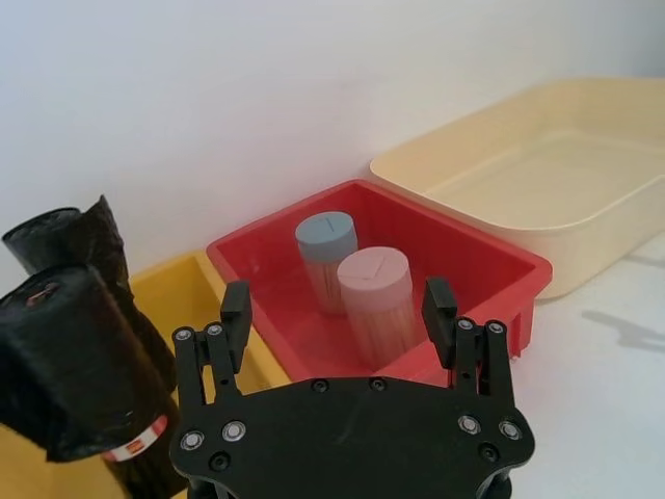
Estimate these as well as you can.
Operator: Find any garbage bag. Give the pixel, then the depth in centimeters. It may not be in the frame, in which case answer "none".
Robot: 72,366, 16.9cm
Operator: Can you tell if point 621,370 is more than 64cm away from the camera? True or false?
Robot: False
Operator: Find the distance between point 311,29 and the camera. I need it in centimeters.
Robot: Approx. 39.8cm
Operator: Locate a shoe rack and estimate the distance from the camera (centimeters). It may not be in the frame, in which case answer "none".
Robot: none
